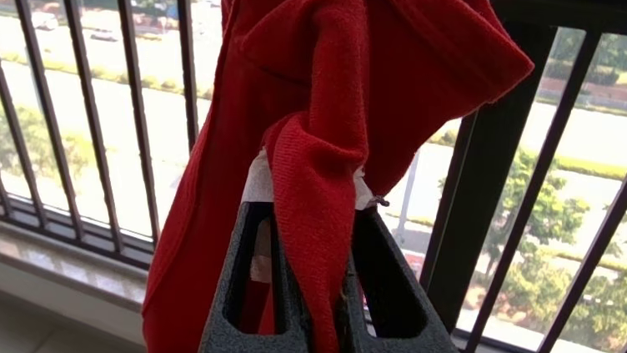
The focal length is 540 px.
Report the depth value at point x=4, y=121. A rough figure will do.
~1.40 metres.

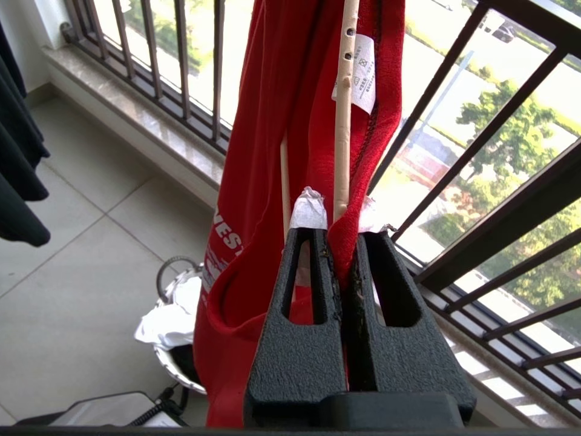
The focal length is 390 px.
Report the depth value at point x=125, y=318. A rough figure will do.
~1.27 metres.

